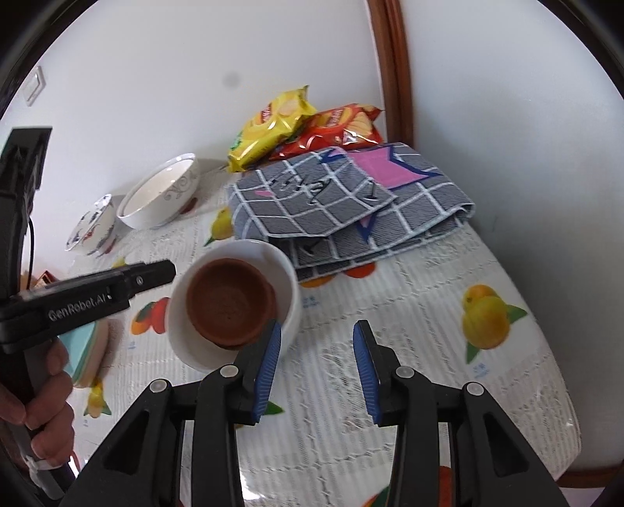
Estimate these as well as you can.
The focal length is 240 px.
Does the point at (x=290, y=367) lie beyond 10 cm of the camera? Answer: yes
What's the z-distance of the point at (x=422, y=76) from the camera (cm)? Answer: 33.3
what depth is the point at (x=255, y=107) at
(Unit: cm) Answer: 42.0
